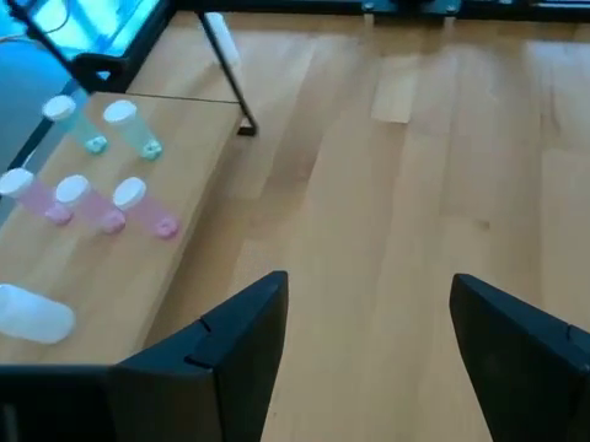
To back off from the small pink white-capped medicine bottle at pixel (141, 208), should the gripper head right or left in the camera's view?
right

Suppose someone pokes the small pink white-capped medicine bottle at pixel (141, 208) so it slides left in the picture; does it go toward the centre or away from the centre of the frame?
away from the centre

